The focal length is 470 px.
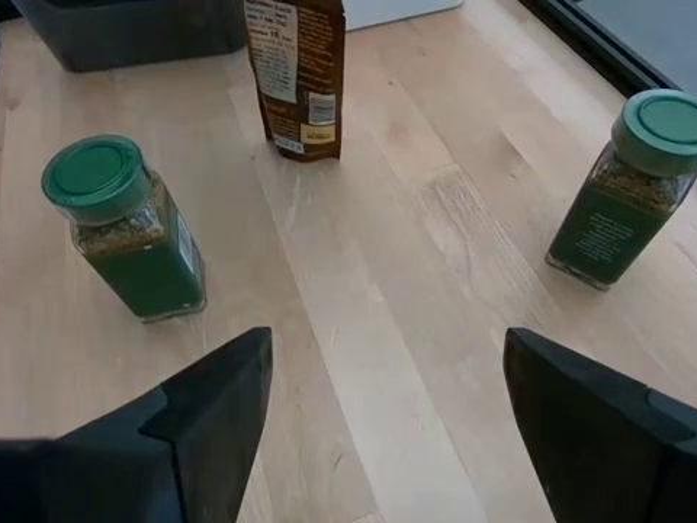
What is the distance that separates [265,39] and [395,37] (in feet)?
0.60

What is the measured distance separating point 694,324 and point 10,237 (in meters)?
0.44

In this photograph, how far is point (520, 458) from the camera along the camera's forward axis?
23.2cm

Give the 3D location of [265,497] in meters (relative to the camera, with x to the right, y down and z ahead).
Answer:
(-0.041, 0.115, 0.227)

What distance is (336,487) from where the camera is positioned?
8.98 inches

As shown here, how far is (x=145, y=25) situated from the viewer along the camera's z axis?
40.1 centimetres

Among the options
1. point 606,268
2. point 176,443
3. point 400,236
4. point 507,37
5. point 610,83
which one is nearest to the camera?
point 176,443

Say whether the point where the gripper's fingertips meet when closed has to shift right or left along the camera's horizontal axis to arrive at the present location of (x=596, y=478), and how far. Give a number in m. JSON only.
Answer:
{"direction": "right", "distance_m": 0.030}

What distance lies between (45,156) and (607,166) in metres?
0.39

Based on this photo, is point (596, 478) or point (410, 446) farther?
point (410, 446)

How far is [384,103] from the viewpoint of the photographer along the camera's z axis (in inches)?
15.27

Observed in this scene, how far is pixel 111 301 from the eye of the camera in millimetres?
292

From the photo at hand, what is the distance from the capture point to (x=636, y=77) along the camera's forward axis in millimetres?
367

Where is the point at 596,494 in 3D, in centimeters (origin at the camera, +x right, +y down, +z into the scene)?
(3.9, 3.7, 7.4)

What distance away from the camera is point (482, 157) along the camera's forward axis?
34.9 cm

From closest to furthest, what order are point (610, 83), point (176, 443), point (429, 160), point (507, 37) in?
1. point (176, 443)
2. point (429, 160)
3. point (610, 83)
4. point (507, 37)

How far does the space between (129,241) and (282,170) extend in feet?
0.50

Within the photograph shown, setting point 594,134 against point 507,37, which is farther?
point 507,37

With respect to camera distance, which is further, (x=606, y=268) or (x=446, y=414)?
(x=606, y=268)

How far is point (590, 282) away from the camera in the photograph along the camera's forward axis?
282mm

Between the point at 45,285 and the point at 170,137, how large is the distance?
14.8 centimetres

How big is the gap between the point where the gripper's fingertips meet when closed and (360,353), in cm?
16.1

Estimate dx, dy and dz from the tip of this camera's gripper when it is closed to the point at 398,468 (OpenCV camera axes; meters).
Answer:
(0.015, 0.083, 0.123)

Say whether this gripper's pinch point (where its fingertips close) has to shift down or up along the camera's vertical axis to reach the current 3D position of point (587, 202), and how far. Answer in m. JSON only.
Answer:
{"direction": "up", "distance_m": 0.050}

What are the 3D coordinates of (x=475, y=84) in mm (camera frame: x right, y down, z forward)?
(107, -149, 398)

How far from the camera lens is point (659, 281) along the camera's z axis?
11.22 inches

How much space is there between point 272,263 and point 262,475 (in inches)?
5.00
